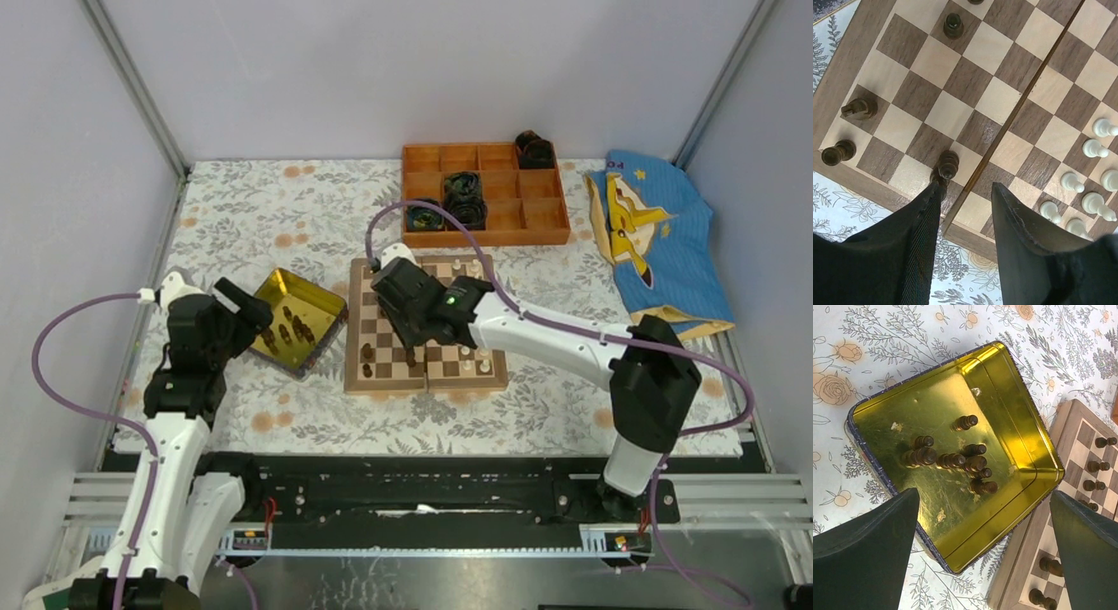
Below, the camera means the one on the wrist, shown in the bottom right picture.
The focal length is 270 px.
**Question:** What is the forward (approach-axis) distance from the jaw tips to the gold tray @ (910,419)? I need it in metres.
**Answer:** 0.124 metres

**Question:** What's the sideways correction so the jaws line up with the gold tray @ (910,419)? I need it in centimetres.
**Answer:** Left 7.7 centimetres

